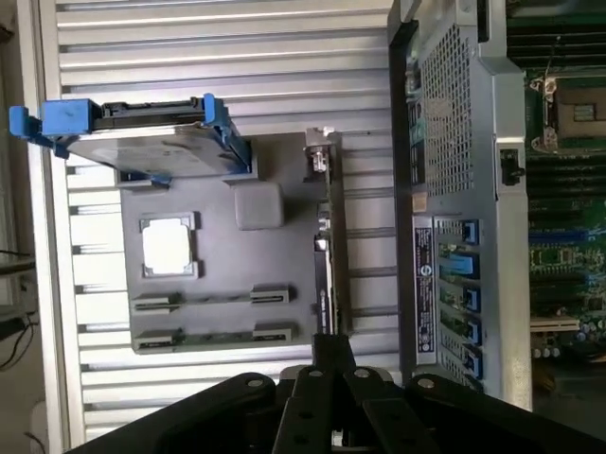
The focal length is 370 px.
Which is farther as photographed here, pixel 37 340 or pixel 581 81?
pixel 37 340

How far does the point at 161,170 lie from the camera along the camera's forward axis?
1.042 ft

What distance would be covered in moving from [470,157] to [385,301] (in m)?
0.187

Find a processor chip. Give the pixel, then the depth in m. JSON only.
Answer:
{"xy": [169, 248], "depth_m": 0.349}

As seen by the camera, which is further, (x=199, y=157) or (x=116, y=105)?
(x=199, y=157)

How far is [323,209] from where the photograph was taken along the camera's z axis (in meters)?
0.293

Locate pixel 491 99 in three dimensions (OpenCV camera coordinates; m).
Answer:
(0.102, -0.071, 0.199)

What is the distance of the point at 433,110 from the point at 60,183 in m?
0.357

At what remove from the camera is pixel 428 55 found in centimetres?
29.2

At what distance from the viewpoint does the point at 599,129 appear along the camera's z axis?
346mm

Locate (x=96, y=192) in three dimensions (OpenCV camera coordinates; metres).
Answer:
(-0.206, -0.039, 0.370)

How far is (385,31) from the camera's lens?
1.204 feet

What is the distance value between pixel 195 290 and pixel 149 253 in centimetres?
5.6

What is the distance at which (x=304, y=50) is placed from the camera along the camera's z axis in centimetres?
37.0

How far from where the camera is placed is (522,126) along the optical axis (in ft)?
0.649

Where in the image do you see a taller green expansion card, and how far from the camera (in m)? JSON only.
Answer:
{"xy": [327, 246], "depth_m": 0.290}

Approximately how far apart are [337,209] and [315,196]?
0.025 meters

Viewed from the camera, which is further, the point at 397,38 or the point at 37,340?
the point at 37,340

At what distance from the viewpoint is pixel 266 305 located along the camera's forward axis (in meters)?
0.361
